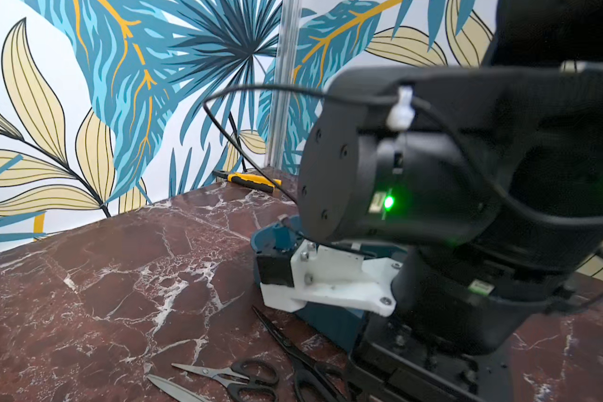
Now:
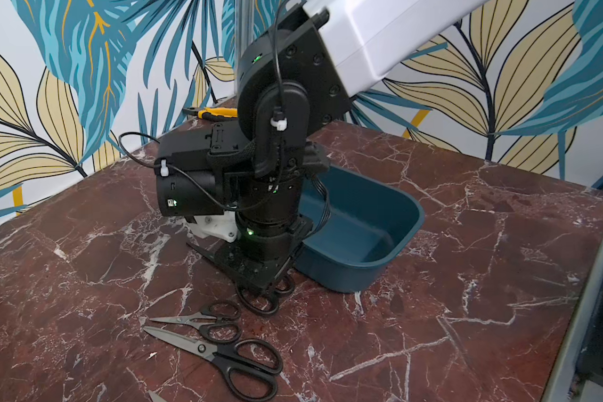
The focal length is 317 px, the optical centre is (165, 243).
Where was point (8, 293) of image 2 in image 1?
[6, 315]
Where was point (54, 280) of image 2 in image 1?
[58, 309]
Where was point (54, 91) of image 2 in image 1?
[95, 131]
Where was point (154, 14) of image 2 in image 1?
[198, 82]
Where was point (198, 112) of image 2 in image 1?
[227, 175]
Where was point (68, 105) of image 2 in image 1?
[105, 146]
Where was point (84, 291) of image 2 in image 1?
[87, 325]
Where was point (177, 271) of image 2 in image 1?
[192, 320]
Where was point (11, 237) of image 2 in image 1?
[23, 260]
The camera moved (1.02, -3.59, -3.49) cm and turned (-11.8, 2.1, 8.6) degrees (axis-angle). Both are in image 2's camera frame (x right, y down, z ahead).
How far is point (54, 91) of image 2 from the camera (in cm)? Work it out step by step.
In image 1: (95, 131)
Lens distortion: small, but non-square pixels can throw off triangulation
Depth: about 61.1 cm
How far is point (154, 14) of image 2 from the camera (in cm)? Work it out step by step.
In image 1: (198, 82)
Lens distortion: small, but non-square pixels can throw off triangulation
Depth: about 67.8 cm
